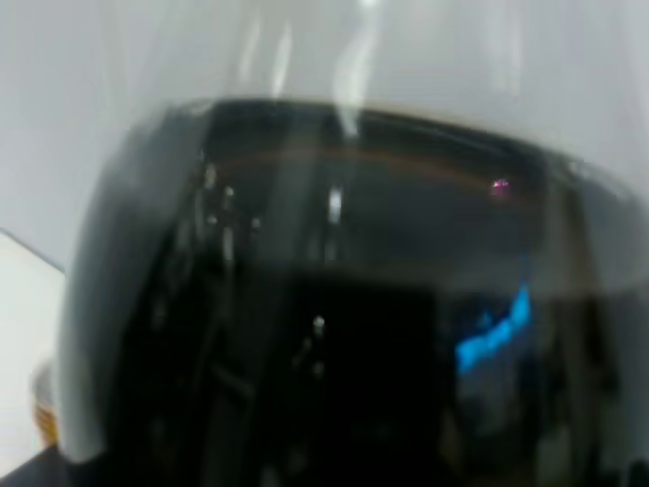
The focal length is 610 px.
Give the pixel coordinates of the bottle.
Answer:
(335, 305)

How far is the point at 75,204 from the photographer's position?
587mm

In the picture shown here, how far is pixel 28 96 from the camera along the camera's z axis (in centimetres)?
55.7

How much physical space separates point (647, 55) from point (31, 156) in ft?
1.738

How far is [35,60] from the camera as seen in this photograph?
52.6cm

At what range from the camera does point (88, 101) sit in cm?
51.2

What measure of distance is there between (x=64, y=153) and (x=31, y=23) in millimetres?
114

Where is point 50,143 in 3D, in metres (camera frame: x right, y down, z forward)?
(-0.252, -0.097, 0.571)

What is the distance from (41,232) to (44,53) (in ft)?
0.693

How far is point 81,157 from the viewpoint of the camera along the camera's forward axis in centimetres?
55.2

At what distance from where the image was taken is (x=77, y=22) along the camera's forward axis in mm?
479

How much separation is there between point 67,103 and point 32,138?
0.264 ft

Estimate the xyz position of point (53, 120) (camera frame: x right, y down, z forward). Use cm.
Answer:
(-24.1, -11.4, 55.3)

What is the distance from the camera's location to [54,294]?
24.71 inches

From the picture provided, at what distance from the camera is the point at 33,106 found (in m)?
0.559
